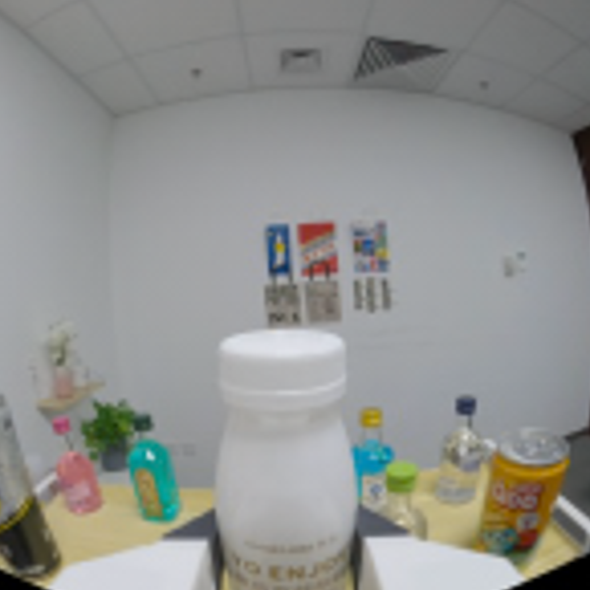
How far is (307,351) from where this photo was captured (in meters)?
0.083

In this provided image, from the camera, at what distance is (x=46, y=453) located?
1094 mm

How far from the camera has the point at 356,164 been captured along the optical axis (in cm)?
201.0

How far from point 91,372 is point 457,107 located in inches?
111.55

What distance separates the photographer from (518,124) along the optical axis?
6.763 ft

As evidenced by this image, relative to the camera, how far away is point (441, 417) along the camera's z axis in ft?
6.575

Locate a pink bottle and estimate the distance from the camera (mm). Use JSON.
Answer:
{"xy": [75, 478], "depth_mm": 253}

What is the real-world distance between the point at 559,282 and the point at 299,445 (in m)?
2.754

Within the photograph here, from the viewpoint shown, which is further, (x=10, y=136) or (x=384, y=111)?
(x=384, y=111)

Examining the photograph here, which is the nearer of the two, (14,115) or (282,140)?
(14,115)

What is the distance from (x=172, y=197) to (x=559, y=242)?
8.748 ft

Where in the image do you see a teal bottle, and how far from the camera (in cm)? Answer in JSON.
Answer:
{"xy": [152, 478], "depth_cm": 25.3}

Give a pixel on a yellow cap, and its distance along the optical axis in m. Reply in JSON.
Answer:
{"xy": [372, 417], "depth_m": 0.263}

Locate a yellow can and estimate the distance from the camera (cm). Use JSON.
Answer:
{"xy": [522, 490], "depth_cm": 15.0}

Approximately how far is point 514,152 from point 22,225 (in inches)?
115.97

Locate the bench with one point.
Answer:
(433, 526)

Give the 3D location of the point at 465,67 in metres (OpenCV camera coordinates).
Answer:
(1.038, -1.416, 1.606)

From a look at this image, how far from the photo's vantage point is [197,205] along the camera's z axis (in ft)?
6.501

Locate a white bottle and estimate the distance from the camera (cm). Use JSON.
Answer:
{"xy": [282, 490], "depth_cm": 8.0}

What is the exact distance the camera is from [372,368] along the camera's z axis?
199.1 centimetres

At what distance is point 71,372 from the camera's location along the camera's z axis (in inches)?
49.90

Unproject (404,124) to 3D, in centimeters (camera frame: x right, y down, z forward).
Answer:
(70.9, -111.6, 202.5)

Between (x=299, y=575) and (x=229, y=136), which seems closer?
(x=299, y=575)
